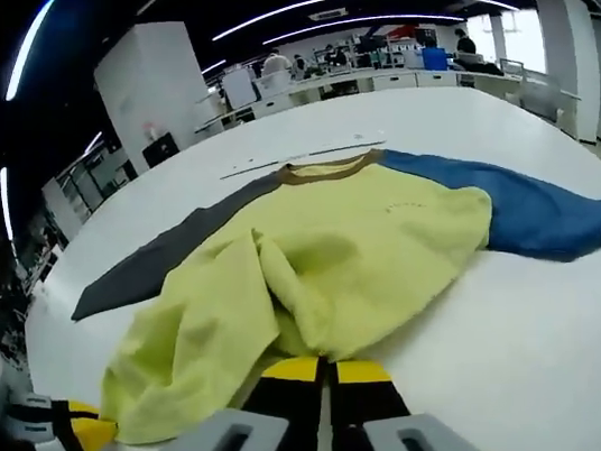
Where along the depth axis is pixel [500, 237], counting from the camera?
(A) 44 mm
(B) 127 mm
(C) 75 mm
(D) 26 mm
B
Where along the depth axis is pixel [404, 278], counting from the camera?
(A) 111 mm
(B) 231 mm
A
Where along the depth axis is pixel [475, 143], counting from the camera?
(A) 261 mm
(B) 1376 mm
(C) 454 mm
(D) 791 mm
A
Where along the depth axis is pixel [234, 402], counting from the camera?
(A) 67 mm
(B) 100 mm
B
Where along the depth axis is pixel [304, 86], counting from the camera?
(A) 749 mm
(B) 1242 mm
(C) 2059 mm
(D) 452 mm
C
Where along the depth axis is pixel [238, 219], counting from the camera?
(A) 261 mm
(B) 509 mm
A
